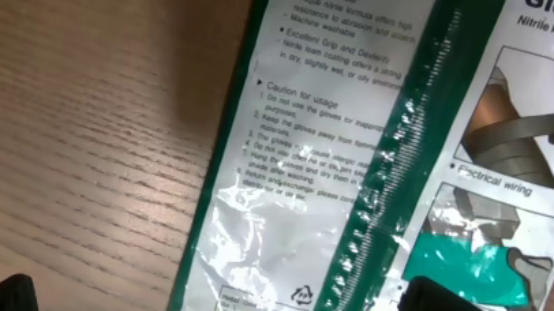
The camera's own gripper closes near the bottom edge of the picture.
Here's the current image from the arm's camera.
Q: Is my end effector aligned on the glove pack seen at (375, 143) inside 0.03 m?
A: no
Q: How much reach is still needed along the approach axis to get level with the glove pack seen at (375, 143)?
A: Roughly 63 mm.
